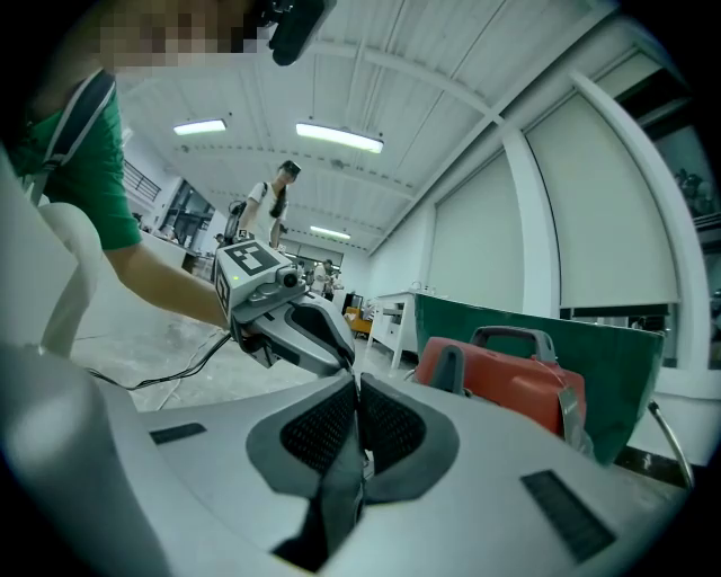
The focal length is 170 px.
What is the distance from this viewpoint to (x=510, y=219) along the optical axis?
121.8 centimetres

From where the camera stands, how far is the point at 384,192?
3.120 m

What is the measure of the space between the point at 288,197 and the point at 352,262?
2565 millimetres

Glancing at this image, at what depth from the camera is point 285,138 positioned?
2.100 m

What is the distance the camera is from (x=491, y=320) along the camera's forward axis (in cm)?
48.3

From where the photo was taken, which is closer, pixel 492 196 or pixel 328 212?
pixel 492 196

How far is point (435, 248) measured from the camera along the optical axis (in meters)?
2.458

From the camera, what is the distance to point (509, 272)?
1.183 m

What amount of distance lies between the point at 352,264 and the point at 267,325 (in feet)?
16.809

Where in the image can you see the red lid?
[506,379]

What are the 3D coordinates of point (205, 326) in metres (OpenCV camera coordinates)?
(-1.312, 0.308, 1.140)

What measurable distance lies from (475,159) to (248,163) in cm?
410.7

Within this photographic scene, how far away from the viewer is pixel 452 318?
2.121 ft

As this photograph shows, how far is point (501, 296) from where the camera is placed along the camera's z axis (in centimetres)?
122.6

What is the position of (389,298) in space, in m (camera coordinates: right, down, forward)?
(0.359, 0.097, 2.041)

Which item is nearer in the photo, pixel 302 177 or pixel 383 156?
pixel 383 156

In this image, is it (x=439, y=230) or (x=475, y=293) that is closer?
(x=475, y=293)

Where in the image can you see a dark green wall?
(530, 320)

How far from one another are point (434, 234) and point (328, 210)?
2.959 metres
